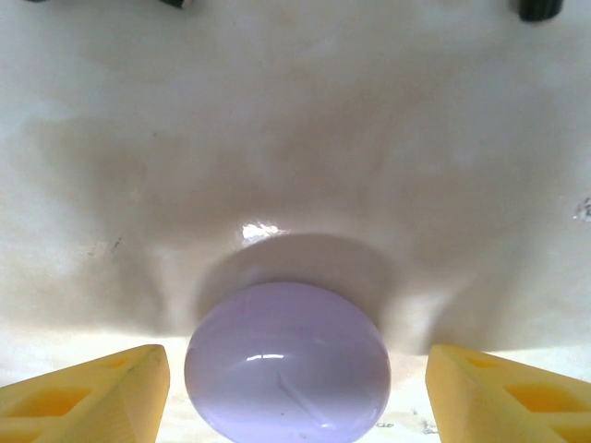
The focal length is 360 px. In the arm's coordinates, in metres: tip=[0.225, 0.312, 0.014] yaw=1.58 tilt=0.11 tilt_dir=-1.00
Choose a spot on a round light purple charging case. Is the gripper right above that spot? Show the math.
Round light purple charging case: pixel (286, 365)
Where the gripper would land: (298, 362)
Offset right in the image: about -0.002 m
Offset up in the image: about 0.013 m
Image right, in the arm's axes = (cos(yaw), sin(yaw)) = (cos(1.58), sin(1.58)) = (-0.009, 1.000)
Image up, in the arm's axes = (-sin(yaw), cos(yaw)) = (-1.000, -0.009)
Move = offset right * image right + offset up * image up = -0.002 * (-0.009, 1.000) + 0.013 * (-1.000, -0.009) = (-0.013, -0.002) m
Goal = tip + move = (0.225, 0.312) + (-0.013, -0.002) = (0.212, 0.310) m
Distance to move = sqrt((-0.013)^2 + (-0.002)^2) = 0.013 m
Lined up (within 0.02 m)? 0.013 < 0.02, so yes
